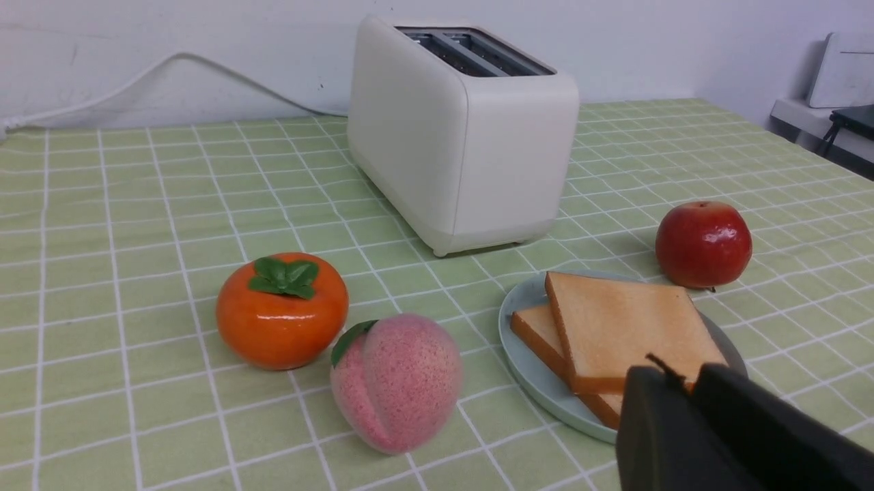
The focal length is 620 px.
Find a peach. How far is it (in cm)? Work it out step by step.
Position in the image: (396, 356)
Opposite edges: (384, 318), (413, 449)
Size in pixels = √((413 − 384)² + (449 − 318)²) = 134 px
True size ≈ 7.5 cm
Distance = focal length × true size / size in pixels = 620 × 7.5 / 134 = 34.7 cm
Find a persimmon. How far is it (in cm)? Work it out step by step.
Position in the image: (283, 295)
Opposite edges: (236, 353), (327, 262)
Size in pixels = √((327 − 236)² + (353 − 262)²) = 129 px
True size ≈ 8.3 cm
Distance = focal length × true size / size in pixels = 620 × 8.3 / 129 = 39.9 cm
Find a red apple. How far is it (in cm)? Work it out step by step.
Position in the image: (702, 236)
Opposite edges: (703, 200), (703, 288)
Size in pixels = 288 − 200 = 88 px
True size ≈ 7.7 cm
Distance = focal length × true size / size in pixels = 620 × 7.7 / 88 = 54.2 cm
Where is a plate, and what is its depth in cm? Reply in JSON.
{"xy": [538, 380], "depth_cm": 42.2}
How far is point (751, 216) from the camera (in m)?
0.726
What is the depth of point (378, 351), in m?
0.342
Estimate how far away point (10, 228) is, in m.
0.504
